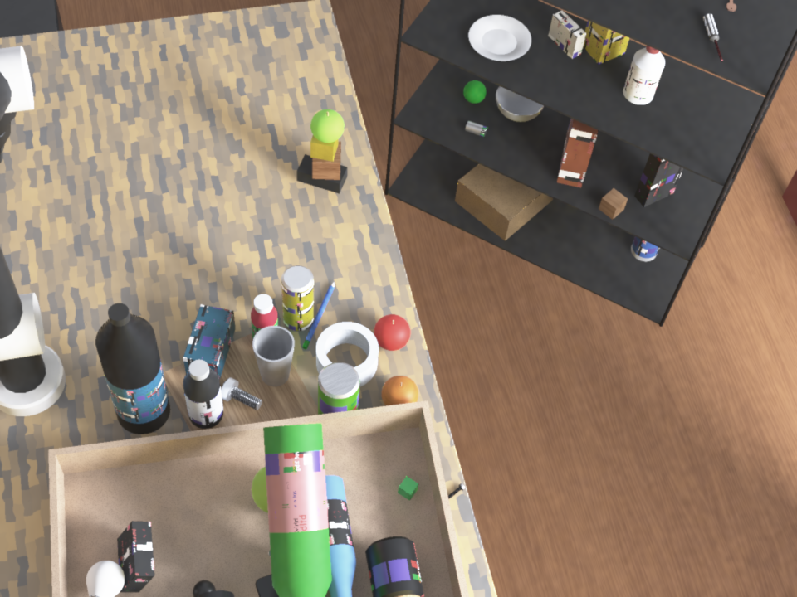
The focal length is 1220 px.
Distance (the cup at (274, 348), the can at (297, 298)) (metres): 0.10
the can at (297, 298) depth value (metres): 2.02
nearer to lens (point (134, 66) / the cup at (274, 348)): cup at (274, 348)
